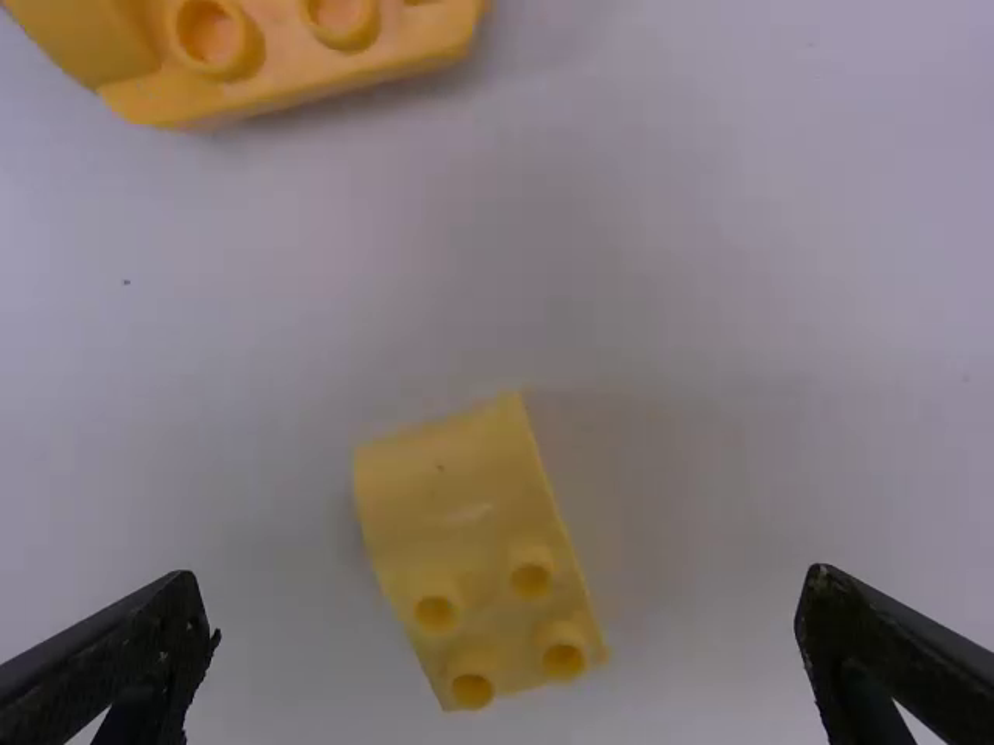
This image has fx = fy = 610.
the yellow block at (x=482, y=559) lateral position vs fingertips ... 0.3 cm left
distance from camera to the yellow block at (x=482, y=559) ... 9.6 cm
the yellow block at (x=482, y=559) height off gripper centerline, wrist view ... 0.5 cm up
